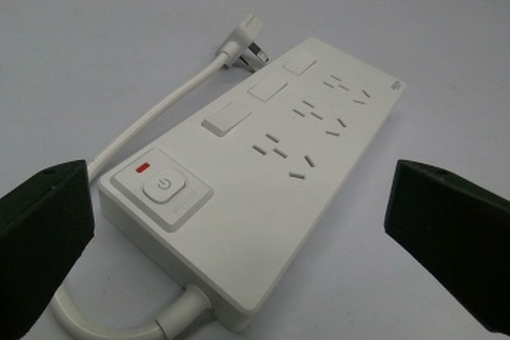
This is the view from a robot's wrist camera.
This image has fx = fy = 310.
In this image, which is closer: the power strip or the plug @ (237,43)? Tell me briefly.
Answer:
Looks like the power strip.
How wide is the power strip, for grasping purposes? Tell me briefly.
Answer:
That'd be about 83 mm.
